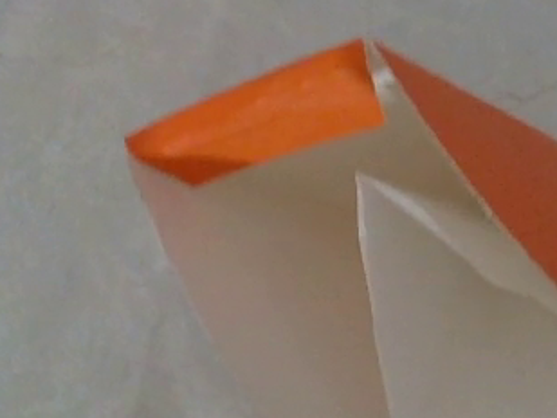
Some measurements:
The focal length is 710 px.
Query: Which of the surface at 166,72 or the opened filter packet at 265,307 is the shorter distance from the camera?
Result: The opened filter packet at 265,307 is closer to the camera.
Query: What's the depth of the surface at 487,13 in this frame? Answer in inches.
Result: It's about 9.5 in away.
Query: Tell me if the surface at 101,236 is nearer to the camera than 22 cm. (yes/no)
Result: no
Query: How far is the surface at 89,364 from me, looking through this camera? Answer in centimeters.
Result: Maybe 29.2 cm.
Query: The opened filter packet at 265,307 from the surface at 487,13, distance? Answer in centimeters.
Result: Straight line: 16.1 cm.
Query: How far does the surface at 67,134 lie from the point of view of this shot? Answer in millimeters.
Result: 327 mm.
